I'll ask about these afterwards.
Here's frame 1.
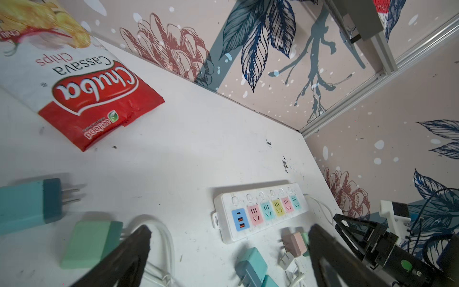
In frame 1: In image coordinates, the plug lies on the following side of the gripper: left.
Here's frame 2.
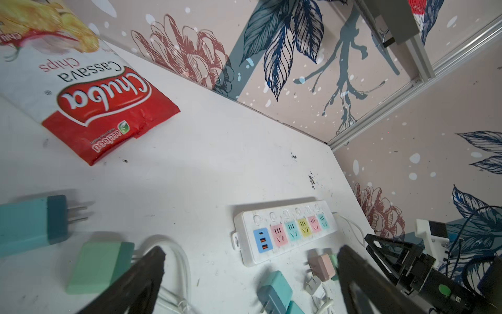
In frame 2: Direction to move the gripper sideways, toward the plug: left.
